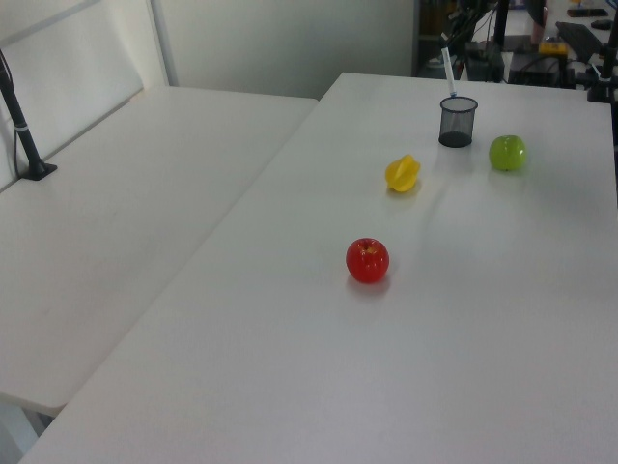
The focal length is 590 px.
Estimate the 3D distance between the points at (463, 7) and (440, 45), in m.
0.113
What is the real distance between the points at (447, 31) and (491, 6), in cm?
10.7
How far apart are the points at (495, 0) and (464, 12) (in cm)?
6.6
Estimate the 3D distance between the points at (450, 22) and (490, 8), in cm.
8.6
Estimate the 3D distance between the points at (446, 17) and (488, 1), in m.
0.090
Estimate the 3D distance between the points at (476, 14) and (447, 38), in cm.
7.9
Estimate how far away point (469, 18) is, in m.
1.290
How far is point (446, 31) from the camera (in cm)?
132.0
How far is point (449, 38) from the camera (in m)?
1.348
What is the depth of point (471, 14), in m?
1.289
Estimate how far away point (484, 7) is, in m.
1.252
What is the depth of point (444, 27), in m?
1.319
